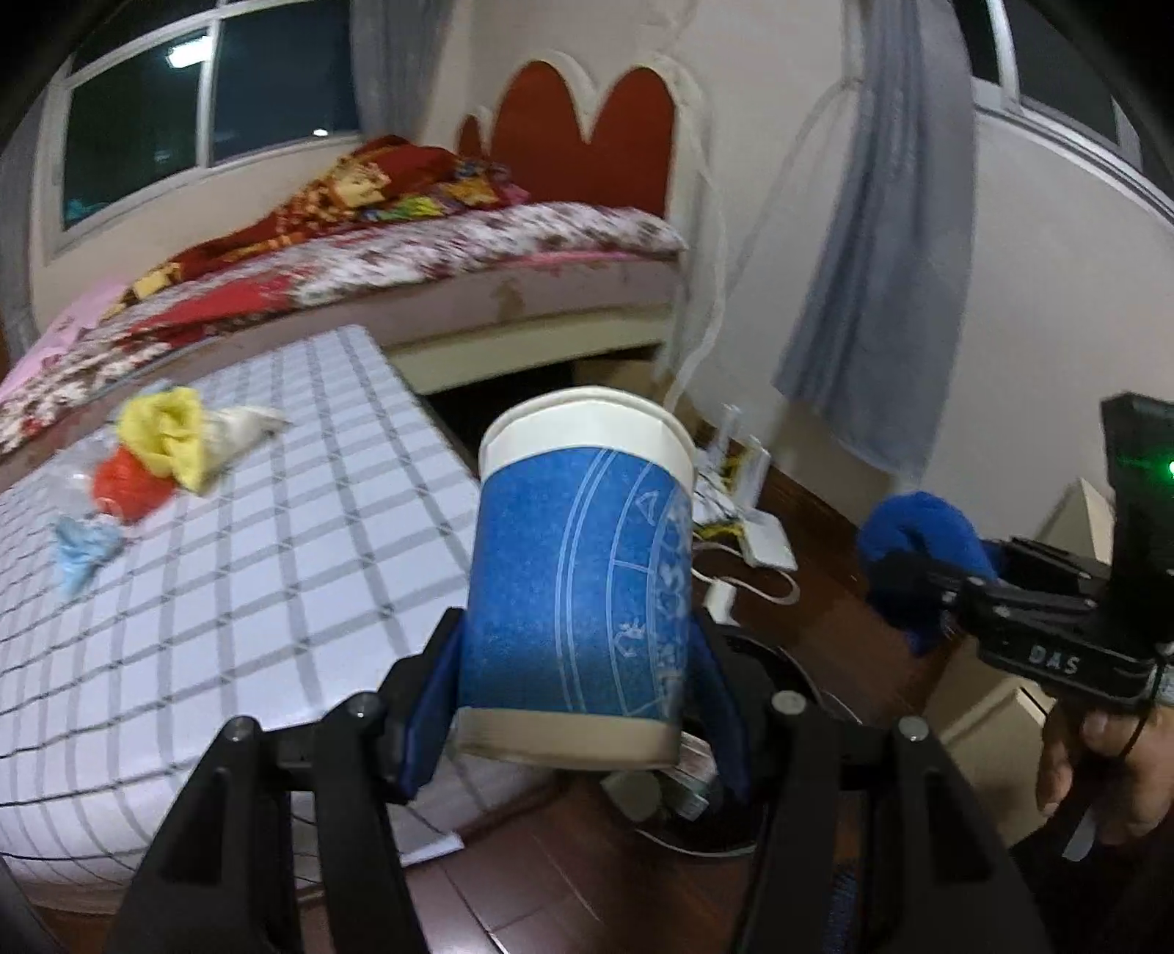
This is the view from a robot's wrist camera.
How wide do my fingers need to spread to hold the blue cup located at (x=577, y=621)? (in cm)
Around 5.1 centimeters.
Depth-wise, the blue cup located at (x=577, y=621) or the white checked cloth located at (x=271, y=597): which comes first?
The blue cup.
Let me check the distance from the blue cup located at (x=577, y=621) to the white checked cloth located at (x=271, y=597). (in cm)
Around 19.6 centimeters.
